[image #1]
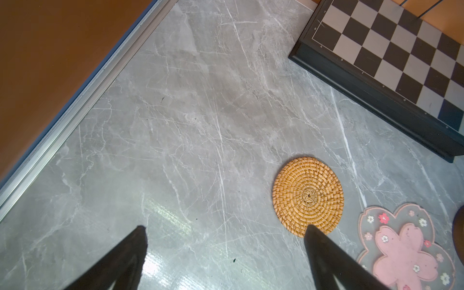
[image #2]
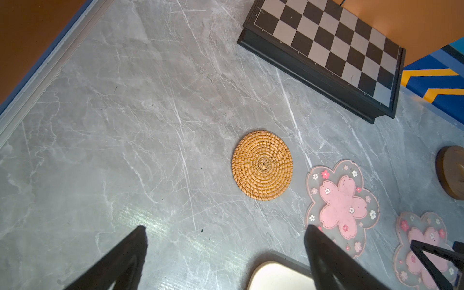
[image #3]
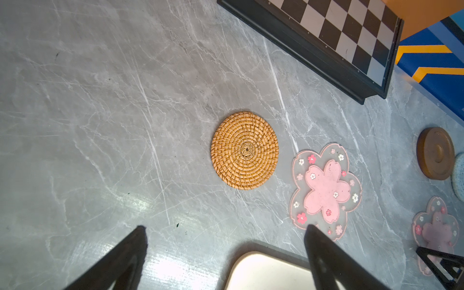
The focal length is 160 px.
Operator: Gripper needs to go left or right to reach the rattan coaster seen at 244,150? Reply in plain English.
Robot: The rattan coaster seen at 244,150? right.
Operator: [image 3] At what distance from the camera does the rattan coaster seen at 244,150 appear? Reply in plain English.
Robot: That's 0.243 m.
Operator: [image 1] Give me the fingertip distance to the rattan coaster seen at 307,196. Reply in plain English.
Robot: 0.189 m.
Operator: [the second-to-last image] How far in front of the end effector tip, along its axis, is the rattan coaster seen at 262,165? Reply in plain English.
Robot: Estimated 0.163 m.
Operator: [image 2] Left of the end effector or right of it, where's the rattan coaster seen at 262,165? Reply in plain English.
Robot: Right, I think.
